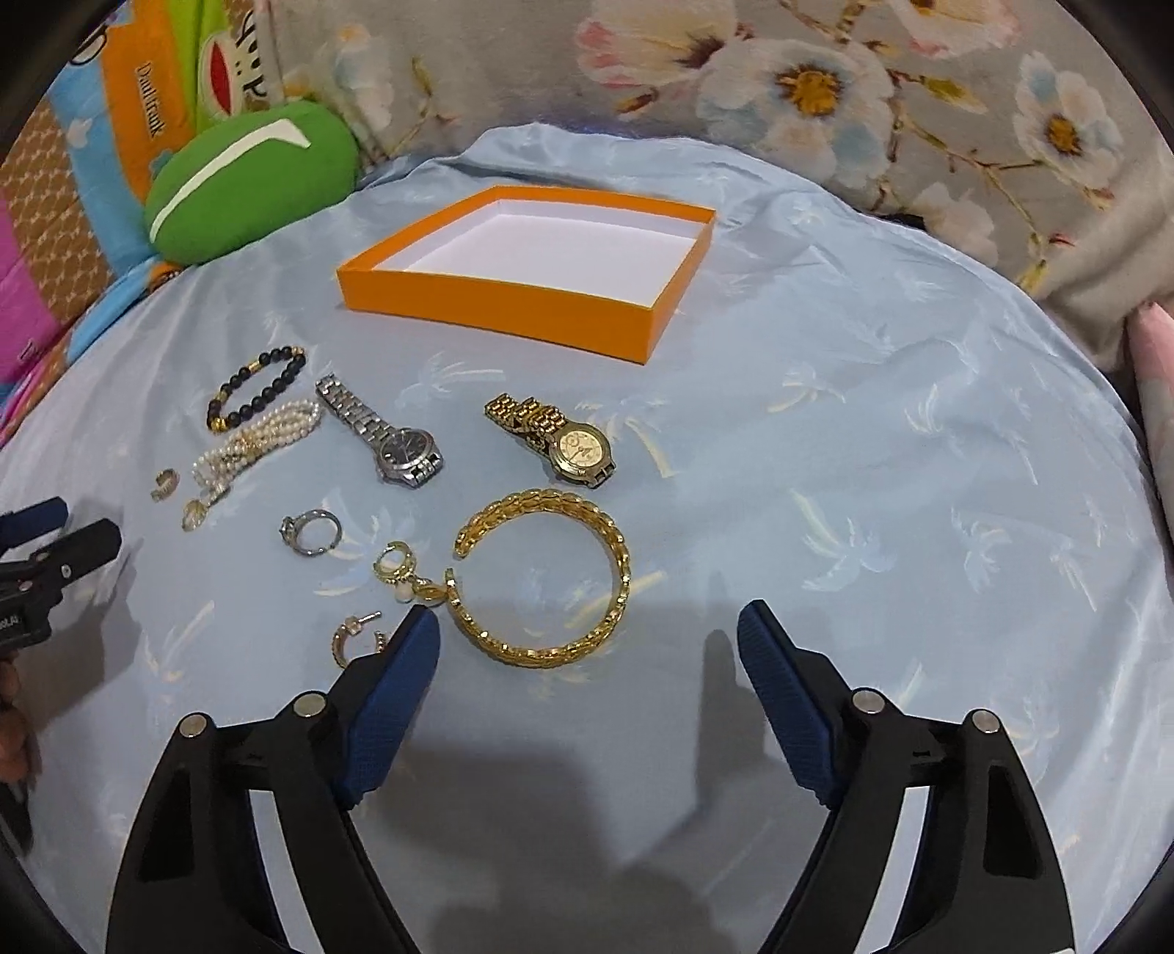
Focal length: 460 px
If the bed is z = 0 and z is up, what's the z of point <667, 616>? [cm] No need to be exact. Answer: 0
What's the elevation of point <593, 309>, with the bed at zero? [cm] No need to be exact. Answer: 2
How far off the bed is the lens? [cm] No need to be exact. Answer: 13
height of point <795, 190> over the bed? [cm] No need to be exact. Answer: 5
